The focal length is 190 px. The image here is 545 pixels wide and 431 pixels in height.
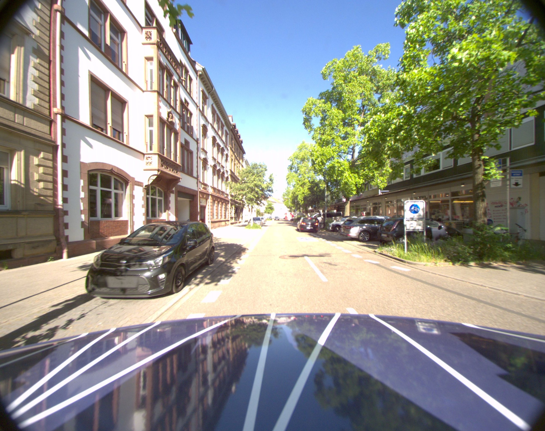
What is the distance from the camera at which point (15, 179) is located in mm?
5662

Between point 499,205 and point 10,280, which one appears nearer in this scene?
point 10,280

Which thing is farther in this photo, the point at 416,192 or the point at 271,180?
the point at 271,180

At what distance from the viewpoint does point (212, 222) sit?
72.8 ft

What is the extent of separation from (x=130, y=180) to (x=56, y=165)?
3.48 metres

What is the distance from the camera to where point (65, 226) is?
6.99 meters

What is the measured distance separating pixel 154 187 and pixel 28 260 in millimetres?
7280

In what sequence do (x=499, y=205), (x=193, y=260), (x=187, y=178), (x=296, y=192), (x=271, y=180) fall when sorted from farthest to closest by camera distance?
(x=296, y=192) → (x=271, y=180) → (x=187, y=178) → (x=499, y=205) → (x=193, y=260)

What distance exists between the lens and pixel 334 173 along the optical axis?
60.1 feet

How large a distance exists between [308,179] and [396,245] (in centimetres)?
3966

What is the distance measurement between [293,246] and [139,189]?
9.18 metres

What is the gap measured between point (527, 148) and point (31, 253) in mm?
22194

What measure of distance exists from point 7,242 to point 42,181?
2.05 meters

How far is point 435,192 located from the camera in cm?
1637

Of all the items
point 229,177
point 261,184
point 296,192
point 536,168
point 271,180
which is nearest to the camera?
point 536,168

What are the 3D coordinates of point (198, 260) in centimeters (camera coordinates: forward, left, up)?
(530, 209, -119)

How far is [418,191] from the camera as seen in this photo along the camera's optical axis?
16.4 meters

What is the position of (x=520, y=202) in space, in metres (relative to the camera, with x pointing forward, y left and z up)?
(10.63, -13.74, 0.82)

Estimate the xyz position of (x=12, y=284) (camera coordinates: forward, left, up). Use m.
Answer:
(4.65, 6.35, -1.62)

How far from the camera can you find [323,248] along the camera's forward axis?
966cm

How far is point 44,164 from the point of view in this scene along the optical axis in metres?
6.36

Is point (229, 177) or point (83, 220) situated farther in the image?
point (229, 177)

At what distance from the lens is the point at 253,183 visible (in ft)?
69.3
